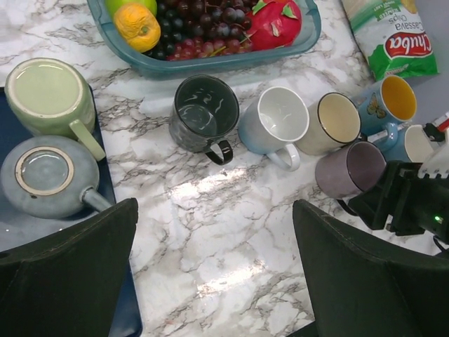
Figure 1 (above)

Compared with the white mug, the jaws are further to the left in the image.
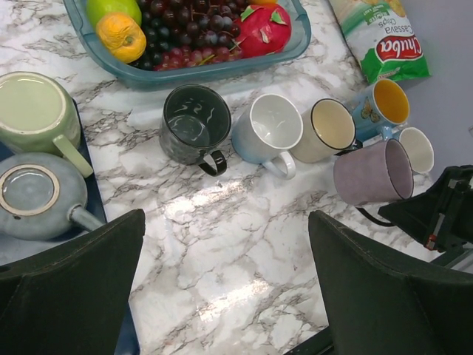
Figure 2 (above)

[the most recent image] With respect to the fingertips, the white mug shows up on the right side of the frame.
